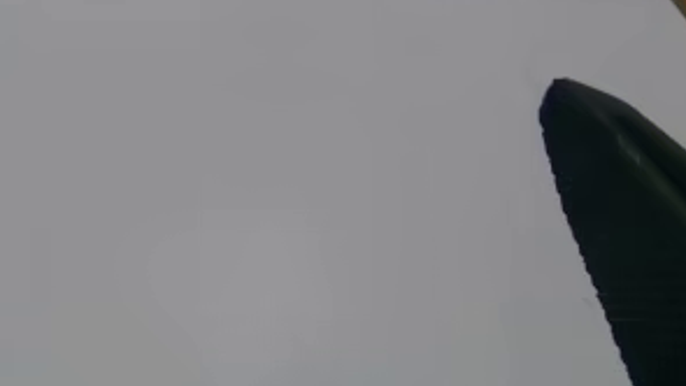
depth order the point at <108, 215> vs the point at <340, 63> - farther: the point at <340, 63>
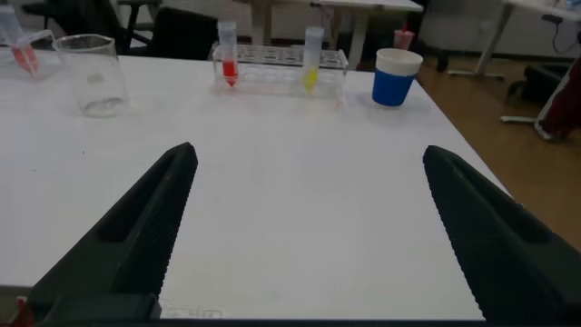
depth order the point at <171, 72> vs the point at <171, 304> - farther: the point at <171, 72>
